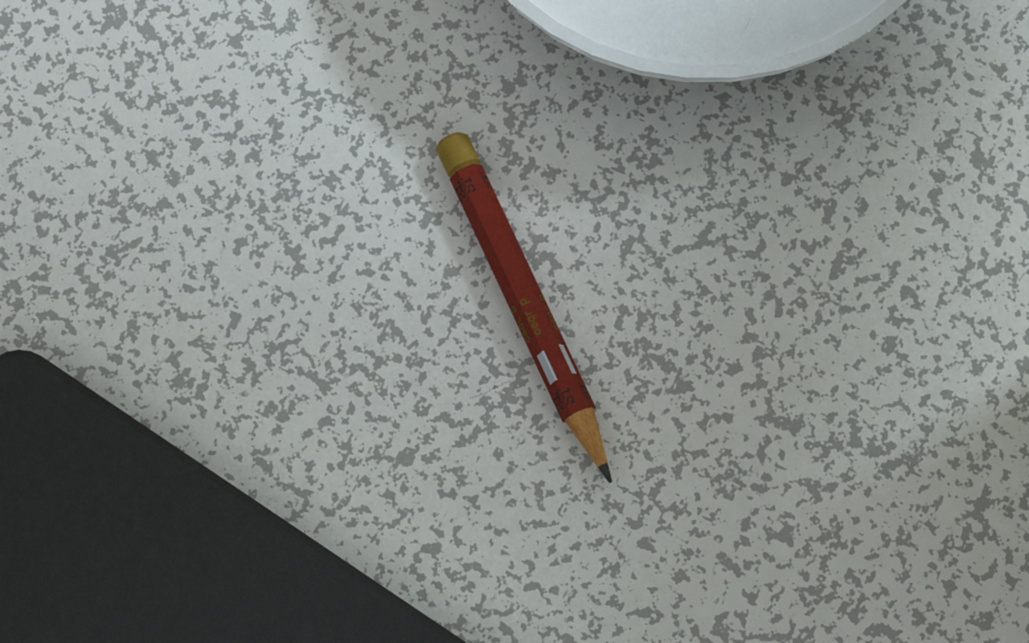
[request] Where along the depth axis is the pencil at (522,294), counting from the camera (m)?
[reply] approx. 0.520 m
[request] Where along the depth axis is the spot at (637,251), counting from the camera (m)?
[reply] approx. 0.531 m
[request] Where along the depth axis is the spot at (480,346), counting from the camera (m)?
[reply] approx. 0.525 m
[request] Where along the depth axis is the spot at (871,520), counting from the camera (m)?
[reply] approx. 0.513 m
